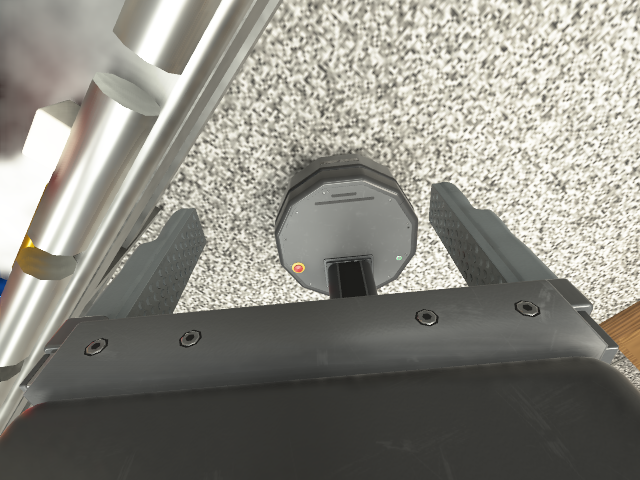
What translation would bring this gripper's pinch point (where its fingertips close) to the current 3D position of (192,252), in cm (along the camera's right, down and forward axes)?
(-5.5, 1.8, -1.2)

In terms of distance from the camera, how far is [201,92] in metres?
0.433

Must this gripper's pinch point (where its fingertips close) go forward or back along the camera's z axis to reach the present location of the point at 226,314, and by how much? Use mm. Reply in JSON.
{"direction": "back", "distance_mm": 86}

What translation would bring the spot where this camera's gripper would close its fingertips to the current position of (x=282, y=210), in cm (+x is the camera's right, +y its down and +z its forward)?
(-12.9, -9.1, 101.8)

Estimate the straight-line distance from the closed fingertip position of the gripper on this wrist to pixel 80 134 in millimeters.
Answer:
310

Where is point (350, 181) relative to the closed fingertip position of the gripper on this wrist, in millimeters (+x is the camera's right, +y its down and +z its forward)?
(100, -174, 910)

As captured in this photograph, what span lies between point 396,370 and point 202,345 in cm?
4.0

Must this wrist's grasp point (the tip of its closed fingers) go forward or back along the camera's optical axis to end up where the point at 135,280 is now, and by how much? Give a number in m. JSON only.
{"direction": "back", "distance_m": 0.050}

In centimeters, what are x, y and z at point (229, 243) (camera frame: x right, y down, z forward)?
(-40.2, 1.6, 149.4)

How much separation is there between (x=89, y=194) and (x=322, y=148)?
0.985 m

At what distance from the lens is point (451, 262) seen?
1579mm

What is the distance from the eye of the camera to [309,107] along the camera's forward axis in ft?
3.919

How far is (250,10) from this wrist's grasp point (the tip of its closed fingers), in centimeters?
34.6

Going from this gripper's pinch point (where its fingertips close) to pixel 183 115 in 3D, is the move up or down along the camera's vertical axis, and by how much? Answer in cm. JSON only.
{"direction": "up", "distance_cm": 13.9}

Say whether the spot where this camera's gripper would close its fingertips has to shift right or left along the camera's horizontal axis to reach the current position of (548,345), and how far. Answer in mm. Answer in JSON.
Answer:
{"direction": "right", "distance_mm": 45}

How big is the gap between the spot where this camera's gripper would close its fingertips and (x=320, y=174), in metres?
0.974

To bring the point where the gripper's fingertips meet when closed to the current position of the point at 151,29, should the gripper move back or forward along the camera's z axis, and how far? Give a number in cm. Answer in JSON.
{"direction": "forward", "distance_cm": 12.6}

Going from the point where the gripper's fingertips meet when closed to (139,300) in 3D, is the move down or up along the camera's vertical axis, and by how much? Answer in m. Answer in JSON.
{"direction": "down", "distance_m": 0.032}

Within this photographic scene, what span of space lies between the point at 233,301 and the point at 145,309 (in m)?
1.637

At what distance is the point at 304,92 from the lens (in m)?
1.168
